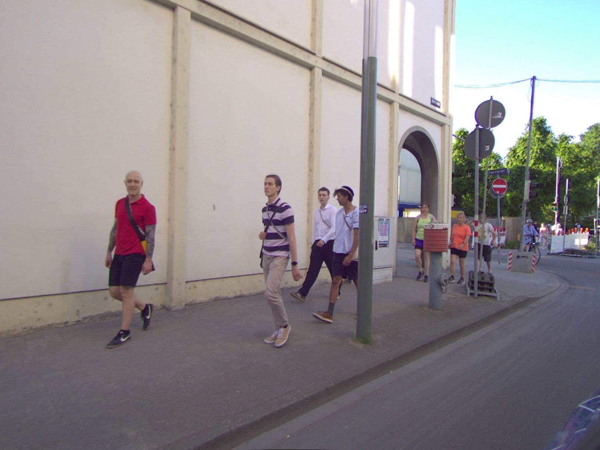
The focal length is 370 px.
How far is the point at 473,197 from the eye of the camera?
4196cm

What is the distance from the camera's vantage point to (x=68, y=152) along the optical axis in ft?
14.1

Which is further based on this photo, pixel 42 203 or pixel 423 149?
pixel 423 149

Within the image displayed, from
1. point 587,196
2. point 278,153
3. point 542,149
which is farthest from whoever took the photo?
point 587,196

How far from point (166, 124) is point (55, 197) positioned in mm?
1686

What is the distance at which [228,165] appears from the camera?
5877 millimetres

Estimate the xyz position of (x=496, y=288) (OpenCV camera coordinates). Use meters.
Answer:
(4.03, 1.25, 7.77)

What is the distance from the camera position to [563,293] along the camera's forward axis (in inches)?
327

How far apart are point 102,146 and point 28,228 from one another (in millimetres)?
1244

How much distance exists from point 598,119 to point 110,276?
279ft

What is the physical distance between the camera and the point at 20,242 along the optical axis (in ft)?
13.1

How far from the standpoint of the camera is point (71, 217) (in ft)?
14.2

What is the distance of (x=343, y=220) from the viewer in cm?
522

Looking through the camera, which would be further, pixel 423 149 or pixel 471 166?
pixel 471 166

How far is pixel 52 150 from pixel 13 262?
1255 millimetres

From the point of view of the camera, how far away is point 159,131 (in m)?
5.05

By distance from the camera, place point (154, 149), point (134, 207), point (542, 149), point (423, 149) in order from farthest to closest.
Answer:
point (542, 149) > point (423, 149) > point (154, 149) > point (134, 207)

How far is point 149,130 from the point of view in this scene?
4.97 m

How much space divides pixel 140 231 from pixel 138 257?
26cm

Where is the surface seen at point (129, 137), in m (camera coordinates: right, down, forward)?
(-2.23, -1.10, 4.80)

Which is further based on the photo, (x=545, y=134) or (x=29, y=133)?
(x=545, y=134)

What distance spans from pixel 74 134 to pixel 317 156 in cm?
411

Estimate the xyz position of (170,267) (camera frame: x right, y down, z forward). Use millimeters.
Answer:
(-1805, 575, 5153)
